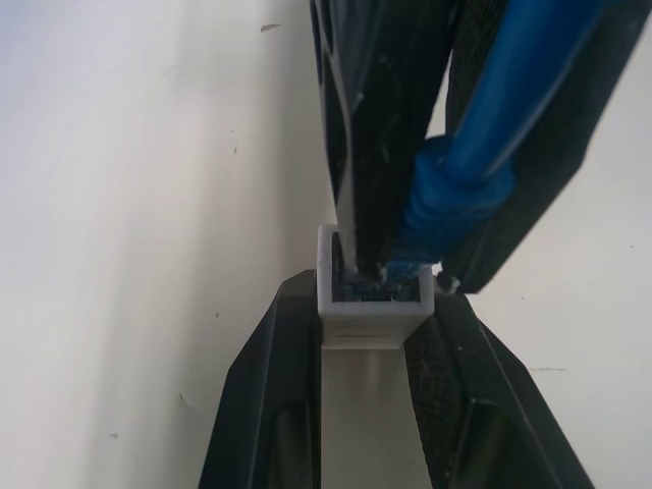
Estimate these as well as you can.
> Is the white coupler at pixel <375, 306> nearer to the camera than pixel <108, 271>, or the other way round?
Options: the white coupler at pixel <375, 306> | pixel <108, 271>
the white coupler at pixel <375, 306>
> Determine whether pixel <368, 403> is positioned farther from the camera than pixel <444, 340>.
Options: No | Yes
Yes
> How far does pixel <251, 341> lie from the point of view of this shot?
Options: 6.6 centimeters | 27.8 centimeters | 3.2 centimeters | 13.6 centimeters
6.6 centimeters
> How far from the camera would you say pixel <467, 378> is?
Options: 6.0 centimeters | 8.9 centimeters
6.0 centimeters
